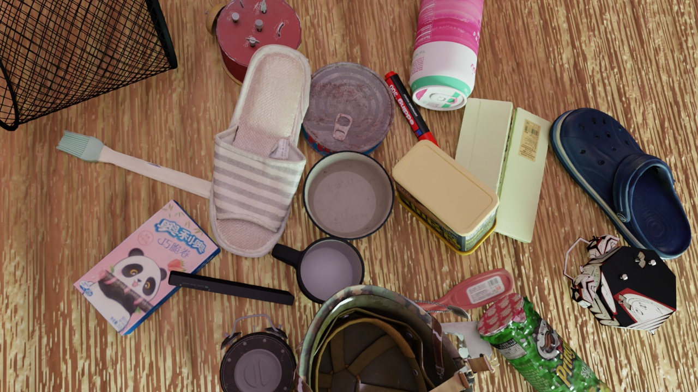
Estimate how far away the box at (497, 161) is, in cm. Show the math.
Edge pixels: (519, 107), (498, 232)
Physical span ≈ 17.8 cm
Apparent span = √((519 - 498)² + (232 - 107)²) = 127 px
Focal length ≈ 500 px
Distance = focal length × physical span / apparent span = 500 × 17.8 / 127 = 70.1 cm
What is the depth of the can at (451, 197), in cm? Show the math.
Edge pixels: (400, 158), (489, 234)
Physical span ≈ 14.6 cm
Apparent span = √((489 - 400)² + (234 - 158)²) = 117 px
Distance = focal length × physical span / apparent span = 500 × 14.6 / 117 = 62.4 cm
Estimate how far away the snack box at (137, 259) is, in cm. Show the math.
Edge pixels: (98, 311), (196, 223)
Physical span ≈ 16.4 cm
Apparent span = √((196 - 98)² + (311 - 223)²) = 132 px
Distance = focal length × physical span / apparent span = 500 × 16.4 / 132 = 62.1 cm
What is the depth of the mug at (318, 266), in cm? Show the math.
Edge pixels: (272, 256), (361, 256)
Physical span ≈ 11.0 cm
Apparent span = 361 - 272 = 89 px
Distance = focal length × physical span / apparent span = 500 × 11.0 / 89 = 61.8 cm
